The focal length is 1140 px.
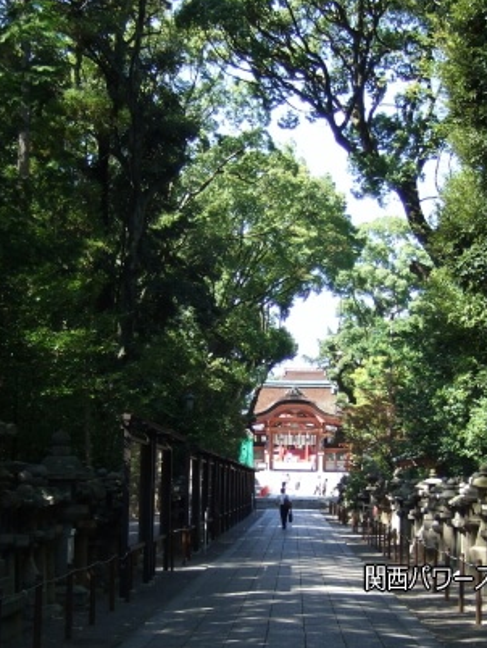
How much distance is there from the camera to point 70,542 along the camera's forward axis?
50.0 ft

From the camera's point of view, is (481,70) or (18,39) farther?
(481,70)

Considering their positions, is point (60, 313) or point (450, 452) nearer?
point (60, 313)

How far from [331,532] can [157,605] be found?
24618mm

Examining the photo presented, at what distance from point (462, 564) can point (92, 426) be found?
7609mm

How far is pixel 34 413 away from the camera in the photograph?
15791mm

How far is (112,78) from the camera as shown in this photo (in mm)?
25300

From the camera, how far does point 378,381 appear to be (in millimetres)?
37501

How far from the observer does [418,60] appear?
28008 mm

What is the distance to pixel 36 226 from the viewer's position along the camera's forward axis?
49.4ft

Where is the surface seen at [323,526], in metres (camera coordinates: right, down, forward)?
(3.16, 8.02, 45.10)

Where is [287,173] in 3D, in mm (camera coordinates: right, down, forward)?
(1489, -5059, 38451)

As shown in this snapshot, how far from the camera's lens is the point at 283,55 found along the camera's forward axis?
96.7 feet

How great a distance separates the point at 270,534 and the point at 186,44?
56.0 ft

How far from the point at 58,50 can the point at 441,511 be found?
1039cm

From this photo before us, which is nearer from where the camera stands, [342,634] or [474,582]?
[342,634]

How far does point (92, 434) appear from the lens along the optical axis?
2181cm

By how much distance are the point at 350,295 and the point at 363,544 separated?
1344 centimetres

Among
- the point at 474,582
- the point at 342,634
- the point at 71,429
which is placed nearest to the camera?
the point at 342,634

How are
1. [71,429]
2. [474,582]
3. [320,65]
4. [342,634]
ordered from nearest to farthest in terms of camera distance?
[342,634]
[474,582]
[71,429]
[320,65]

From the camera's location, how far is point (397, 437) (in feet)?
121

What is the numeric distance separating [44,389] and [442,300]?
1058 cm

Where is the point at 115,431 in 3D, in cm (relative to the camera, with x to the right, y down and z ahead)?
(-245, 205, 2176)
